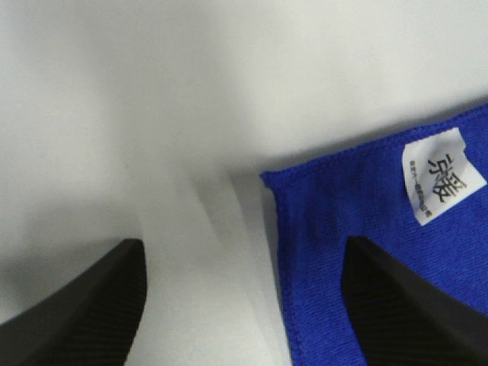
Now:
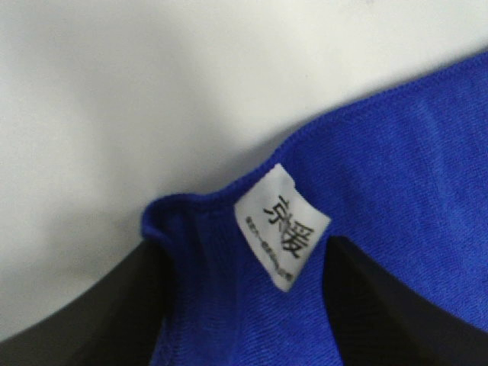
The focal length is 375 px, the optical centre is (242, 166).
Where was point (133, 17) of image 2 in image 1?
out of view
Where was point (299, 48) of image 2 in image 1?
[470, 24]
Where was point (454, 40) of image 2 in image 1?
out of view
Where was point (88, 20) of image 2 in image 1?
out of view
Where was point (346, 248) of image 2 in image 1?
on the gripper
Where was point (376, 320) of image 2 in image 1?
on the gripper
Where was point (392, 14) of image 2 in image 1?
out of view
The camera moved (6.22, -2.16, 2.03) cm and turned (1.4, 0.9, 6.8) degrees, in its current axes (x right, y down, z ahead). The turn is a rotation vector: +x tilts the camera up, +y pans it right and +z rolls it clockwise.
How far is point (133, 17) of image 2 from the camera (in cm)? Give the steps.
Match in image 1: out of view, so can't triangulate
Depth by eye: about 11.9 cm
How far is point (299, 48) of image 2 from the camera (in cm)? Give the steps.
Match in image 1: (470, 24)
Lens distortion: small
Without the rotation = (470, 24) rotated by (-1.4, -0.9, -6.8) degrees = (442, 11)
Parallax in x = 442 - 299 = 143 px
Pixels from centre = 442 - 242 = 200 px
Depth = (focal length * move right - pixels from centre * move ahead) / parallax = (375 * 6.22 - 200 * 2.03) / 143 = (2332.5 - 406) / 143 = 1926.5 / 143 = 13.5 cm
